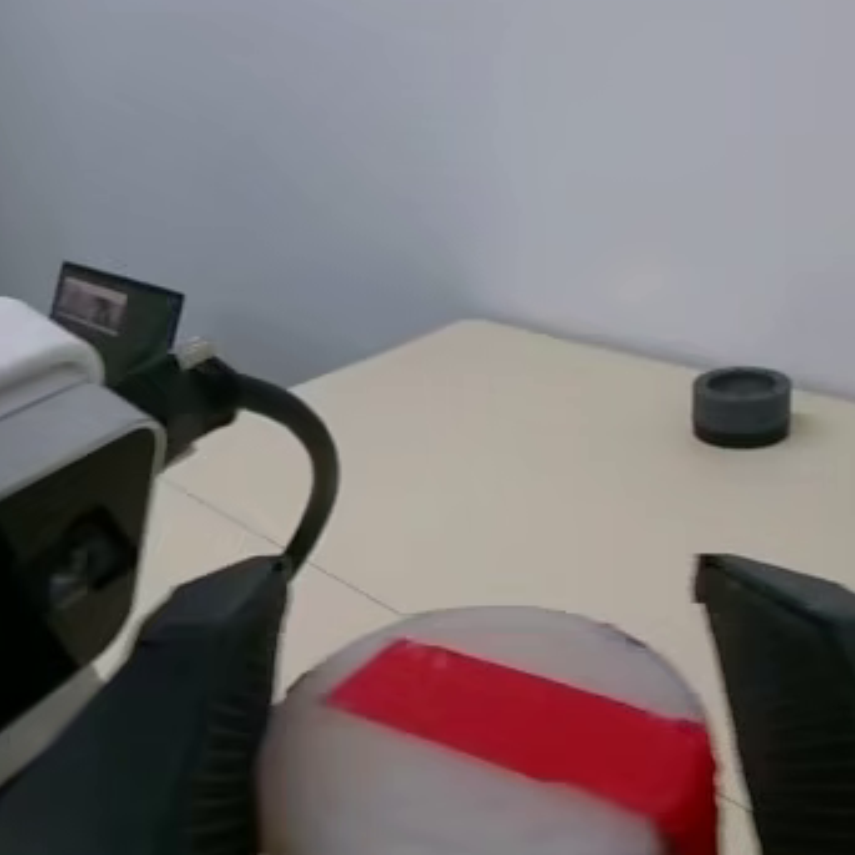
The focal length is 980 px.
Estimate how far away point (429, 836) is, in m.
0.08
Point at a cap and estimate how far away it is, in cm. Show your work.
Pixel: (484, 841)
Edges: (265, 848), (719, 848)
Size in the image = 719 − 265 = 454 px
True size ≈ 3.7 cm
Distance = focal length × true size / size in the image = 980 × 3.7 / 454 = 8.0 cm
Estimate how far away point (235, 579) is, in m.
0.10
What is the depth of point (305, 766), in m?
0.08
